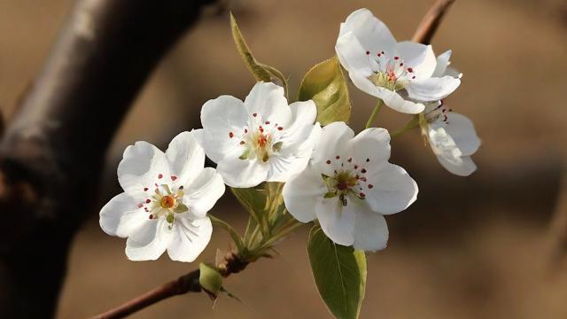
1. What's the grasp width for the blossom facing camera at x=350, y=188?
3.2 centimeters.
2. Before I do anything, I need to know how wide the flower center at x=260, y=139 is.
1.3 centimeters.
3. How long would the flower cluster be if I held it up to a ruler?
9.7 centimeters.
